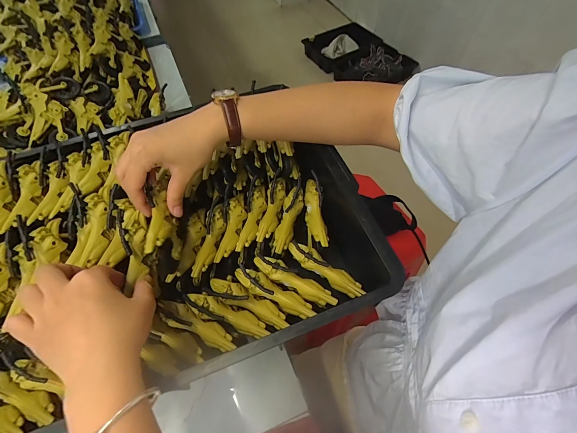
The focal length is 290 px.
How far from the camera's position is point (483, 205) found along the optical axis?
247 mm

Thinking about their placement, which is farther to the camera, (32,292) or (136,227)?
(136,227)

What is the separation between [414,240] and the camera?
0.701m

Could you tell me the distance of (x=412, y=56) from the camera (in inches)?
70.04

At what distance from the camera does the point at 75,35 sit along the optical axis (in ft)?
1.679

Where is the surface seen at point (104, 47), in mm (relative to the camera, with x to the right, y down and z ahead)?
(-334, -308, 532)

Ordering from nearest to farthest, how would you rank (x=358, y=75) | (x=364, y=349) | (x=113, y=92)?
(x=364, y=349), (x=113, y=92), (x=358, y=75)

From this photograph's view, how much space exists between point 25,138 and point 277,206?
373mm

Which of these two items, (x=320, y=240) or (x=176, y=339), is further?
(x=320, y=240)

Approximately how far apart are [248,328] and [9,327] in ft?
0.647

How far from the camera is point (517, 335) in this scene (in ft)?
0.597

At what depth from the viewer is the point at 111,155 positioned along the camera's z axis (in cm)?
36.8

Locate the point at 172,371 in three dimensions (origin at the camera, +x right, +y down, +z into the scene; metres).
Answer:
(-0.112, 0.150, 0.285)

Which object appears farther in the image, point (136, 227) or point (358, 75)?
point (358, 75)

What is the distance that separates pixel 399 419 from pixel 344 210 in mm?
253

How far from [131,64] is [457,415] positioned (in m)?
0.721

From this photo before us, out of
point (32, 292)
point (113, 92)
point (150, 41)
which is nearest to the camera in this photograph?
point (32, 292)

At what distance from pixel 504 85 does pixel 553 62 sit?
143.8cm

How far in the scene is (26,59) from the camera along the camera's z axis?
0.522m

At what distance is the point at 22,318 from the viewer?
0.763 ft

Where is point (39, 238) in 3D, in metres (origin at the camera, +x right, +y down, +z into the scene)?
(-0.259, 0.023, 0.304)

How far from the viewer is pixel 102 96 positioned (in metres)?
0.472

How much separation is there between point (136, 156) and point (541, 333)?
0.332 m
